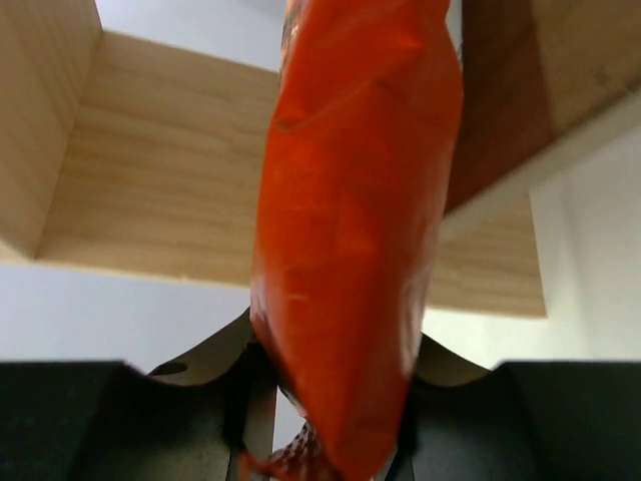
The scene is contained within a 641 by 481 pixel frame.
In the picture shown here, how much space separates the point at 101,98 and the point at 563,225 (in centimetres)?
40.8

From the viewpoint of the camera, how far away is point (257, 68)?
35.1 cm

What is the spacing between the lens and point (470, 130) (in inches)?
5.71

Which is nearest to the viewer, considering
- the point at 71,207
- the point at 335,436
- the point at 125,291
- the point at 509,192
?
the point at 335,436

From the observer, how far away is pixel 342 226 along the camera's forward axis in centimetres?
7.3

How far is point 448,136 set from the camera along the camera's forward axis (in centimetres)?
8.0

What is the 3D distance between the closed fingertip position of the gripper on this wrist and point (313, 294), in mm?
76

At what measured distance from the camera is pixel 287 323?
7.7 centimetres

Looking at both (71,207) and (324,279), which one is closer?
(324,279)

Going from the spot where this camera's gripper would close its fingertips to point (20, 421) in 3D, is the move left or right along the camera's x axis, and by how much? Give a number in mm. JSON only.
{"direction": "left", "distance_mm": 23}

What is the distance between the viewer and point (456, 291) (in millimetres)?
347

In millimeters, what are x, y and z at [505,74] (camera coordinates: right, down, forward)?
(62, -58, 132)

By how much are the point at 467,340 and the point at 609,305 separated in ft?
0.593

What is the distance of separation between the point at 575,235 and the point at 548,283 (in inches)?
1.97

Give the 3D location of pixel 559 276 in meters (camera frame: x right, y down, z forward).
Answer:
(0.213, 0.028, 0.353)

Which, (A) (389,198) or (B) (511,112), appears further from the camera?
(B) (511,112)

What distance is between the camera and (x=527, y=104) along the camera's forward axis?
0.121 m

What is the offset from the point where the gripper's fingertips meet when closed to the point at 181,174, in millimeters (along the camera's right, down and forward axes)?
(-108, -73, 153)

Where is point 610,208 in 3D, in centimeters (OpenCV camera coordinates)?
(23.2, -2.9, 31.5)

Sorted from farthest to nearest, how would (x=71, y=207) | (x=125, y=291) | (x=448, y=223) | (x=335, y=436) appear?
(x=125, y=291)
(x=71, y=207)
(x=448, y=223)
(x=335, y=436)

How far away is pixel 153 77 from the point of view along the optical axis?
12.56 inches

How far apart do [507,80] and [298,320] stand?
0.365ft

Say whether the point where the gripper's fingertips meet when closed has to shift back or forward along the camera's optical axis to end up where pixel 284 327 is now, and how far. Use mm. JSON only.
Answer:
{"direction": "back", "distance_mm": 72}

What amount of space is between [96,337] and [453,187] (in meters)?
0.656

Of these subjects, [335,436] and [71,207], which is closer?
[335,436]

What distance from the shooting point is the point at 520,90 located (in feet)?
0.410

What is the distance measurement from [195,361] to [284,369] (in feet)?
0.064
